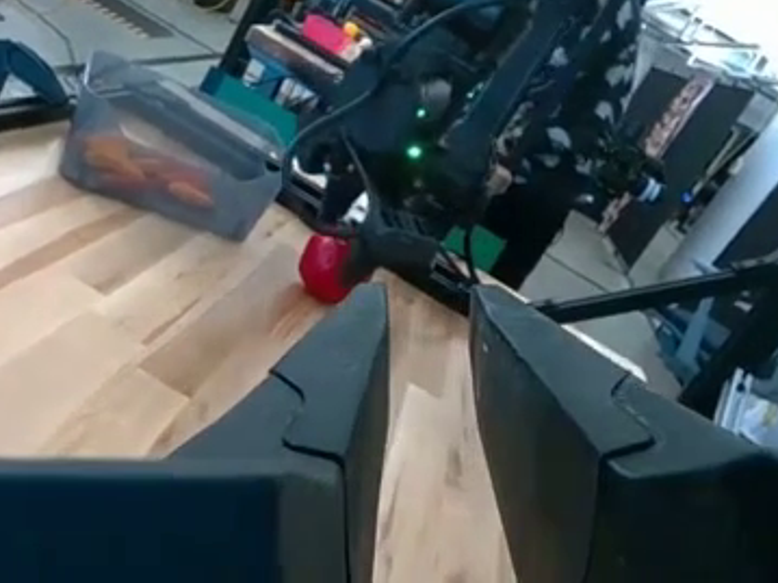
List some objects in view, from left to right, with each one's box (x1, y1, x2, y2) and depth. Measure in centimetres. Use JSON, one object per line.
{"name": "clear plastic bin", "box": [61, 52, 284, 241], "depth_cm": 62.6}
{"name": "orange object", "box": [85, 137, 145, 182], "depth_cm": 58.6}

